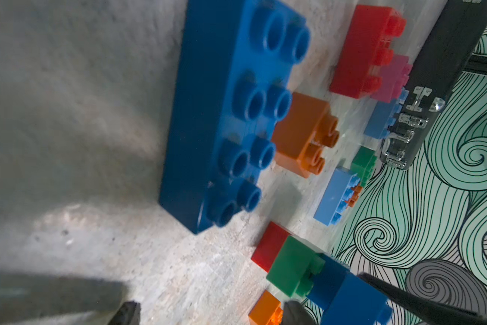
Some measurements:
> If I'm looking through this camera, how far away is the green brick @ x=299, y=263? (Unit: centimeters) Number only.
16.2
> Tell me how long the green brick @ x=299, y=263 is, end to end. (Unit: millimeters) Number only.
34
